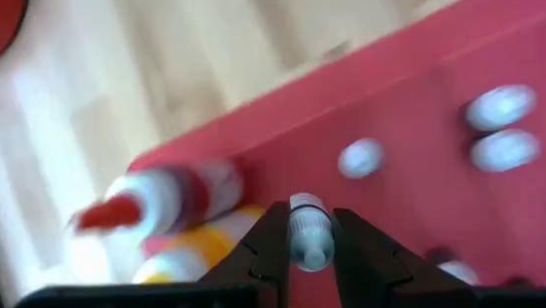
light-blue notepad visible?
Nope
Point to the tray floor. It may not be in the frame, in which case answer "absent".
(431, 209)
